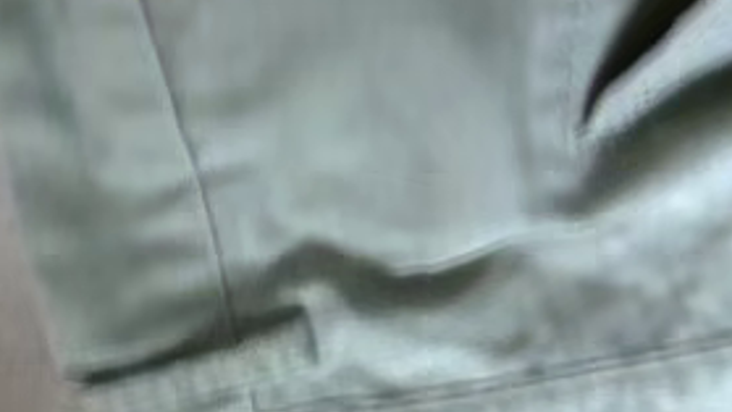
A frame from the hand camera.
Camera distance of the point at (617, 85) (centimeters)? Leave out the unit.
14.4
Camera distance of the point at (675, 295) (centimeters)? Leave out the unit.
18.1
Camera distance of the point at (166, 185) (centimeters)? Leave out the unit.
15.3
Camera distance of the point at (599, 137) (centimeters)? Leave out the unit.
15.1
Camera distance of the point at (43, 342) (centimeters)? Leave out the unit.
18.9
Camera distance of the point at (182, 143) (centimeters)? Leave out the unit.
14.8
